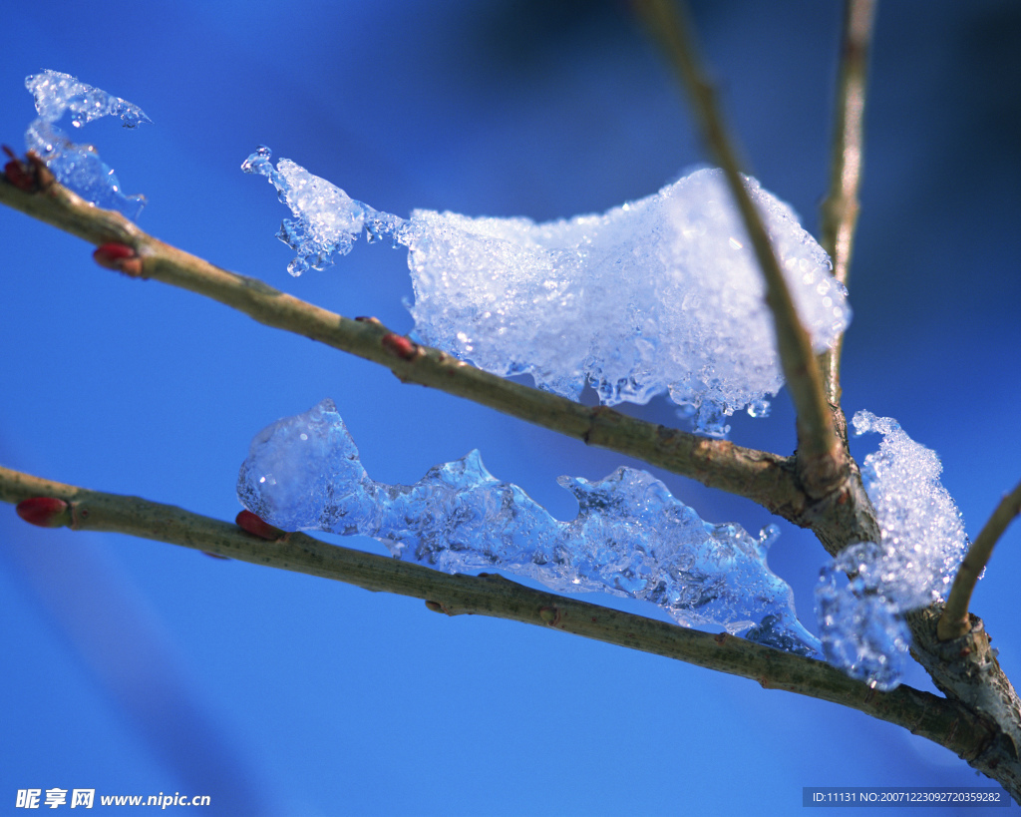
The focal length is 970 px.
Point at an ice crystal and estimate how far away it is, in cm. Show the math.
Location: (594, 290)
Edges: (280, 232), (844, 327)
Size in pixels = √((844 - 280)² + (327 - 232)²) = 572 px
True size ≈ 7.0 cm
Distance from the camera = focal length × true size / size in pixels = 970 × 7.0 / 572 = 11.9 cm
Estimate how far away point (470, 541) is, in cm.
12.4
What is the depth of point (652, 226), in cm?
12.1
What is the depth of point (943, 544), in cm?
11.9
